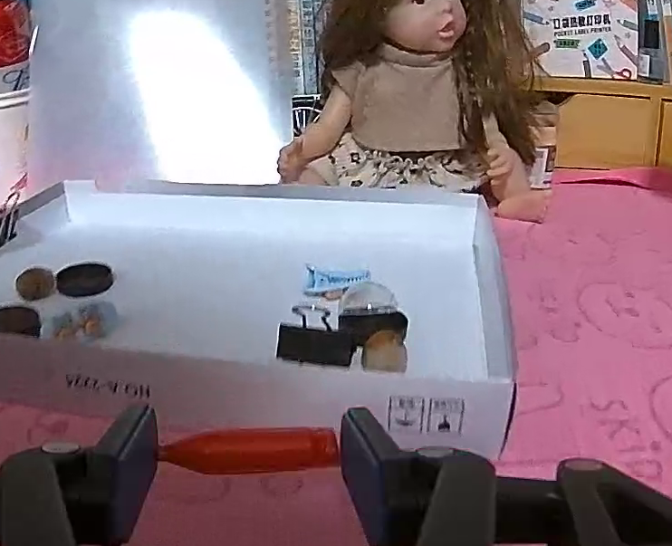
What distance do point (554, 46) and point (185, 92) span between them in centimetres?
33.2

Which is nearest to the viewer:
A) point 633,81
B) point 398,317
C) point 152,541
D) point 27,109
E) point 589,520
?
point 589,520

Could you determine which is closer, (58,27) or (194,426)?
(194,426)

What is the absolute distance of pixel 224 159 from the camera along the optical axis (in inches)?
21.61

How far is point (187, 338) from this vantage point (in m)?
0.319

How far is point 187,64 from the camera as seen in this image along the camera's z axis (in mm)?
543

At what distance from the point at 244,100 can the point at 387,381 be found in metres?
0.375

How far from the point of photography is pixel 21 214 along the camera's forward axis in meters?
0.414

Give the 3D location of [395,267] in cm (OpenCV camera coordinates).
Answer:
(3.5, -0.3, 39.8)

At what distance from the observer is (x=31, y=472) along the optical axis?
0.082 meters

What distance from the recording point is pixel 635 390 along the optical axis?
0.927ft

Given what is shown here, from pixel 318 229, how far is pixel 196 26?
231mm

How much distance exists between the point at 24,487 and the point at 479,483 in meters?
0.060

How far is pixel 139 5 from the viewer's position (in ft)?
1.753

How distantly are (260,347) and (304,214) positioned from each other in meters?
0.154

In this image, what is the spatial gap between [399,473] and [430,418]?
5.34 inches

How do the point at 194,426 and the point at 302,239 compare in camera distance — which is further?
the point at 302,239

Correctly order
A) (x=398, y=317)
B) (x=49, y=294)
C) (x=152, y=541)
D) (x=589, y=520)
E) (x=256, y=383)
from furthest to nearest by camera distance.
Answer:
(x=49, y=294), (x=398, y=317), (x=256, y=383), (x=152, y=541), (x=589, y=520)

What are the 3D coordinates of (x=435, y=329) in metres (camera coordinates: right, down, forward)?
(0.049, 0.028, 0.332)

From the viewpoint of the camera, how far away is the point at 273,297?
359mm

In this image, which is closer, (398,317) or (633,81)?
(398,317)

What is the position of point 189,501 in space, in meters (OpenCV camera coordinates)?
(-0.048, 0.078, 0.217)

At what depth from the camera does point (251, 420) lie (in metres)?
0.245
